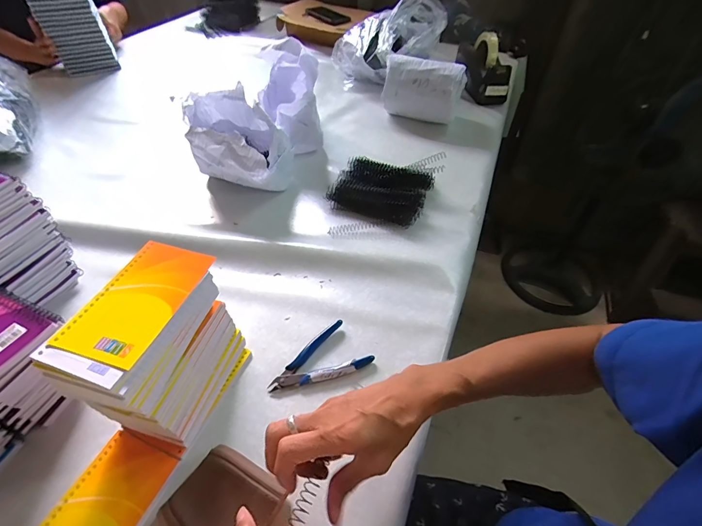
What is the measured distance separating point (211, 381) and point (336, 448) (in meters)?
0.20

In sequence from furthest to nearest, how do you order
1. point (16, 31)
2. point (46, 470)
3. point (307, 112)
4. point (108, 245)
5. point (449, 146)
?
point (16, 31) > point (449, 146) > point (307, 112) > point (108, 245) > point (46, 470)

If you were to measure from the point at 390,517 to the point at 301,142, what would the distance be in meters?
0.65

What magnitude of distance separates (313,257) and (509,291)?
4.327ft

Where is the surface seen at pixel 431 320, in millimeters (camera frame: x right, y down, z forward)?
(110, 79, 489)

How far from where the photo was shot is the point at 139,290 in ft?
1.10

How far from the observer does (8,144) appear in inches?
27.03

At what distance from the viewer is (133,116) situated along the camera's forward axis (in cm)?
86.5

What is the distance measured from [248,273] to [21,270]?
0.28 metres

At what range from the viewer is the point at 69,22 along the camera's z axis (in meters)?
0.96

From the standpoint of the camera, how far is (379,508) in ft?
1.12

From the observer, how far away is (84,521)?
0.33 metres

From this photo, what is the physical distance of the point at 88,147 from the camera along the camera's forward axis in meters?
0.78

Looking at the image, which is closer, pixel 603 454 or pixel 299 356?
pixel 299 356

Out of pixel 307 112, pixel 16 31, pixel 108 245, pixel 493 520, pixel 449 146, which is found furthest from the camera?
pixel 16 31

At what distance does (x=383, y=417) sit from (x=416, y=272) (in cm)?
28.9

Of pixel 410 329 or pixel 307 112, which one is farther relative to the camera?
pixel 307 112

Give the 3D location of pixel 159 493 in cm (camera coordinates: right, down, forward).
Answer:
(-18.2, 21.9, 34.2)

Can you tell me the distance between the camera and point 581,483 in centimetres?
112.1

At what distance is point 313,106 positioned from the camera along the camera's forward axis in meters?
0.72

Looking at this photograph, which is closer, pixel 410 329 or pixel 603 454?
pixel 410 329

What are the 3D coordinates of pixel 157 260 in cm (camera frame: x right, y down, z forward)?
(-19.4, -0.2, 36.2)

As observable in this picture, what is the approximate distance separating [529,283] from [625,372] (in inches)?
57.42
